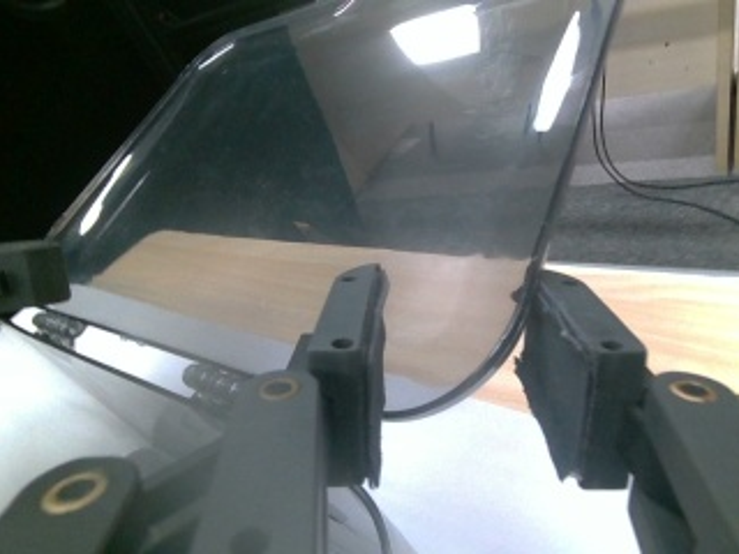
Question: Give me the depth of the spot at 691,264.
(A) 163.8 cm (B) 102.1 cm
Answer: (B) 102.1 cm

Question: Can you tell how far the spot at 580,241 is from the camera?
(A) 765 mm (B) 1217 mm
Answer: (B) 1217 mm

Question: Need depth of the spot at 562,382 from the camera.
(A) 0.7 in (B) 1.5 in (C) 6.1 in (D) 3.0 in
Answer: (D) 3.0 in

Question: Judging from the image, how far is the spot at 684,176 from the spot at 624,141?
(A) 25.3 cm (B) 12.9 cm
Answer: (A) 25.3 cm

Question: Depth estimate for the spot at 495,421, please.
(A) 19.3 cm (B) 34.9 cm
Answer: (A) 19.3 cm

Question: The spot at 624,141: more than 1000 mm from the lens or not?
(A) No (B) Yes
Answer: (B) Yes

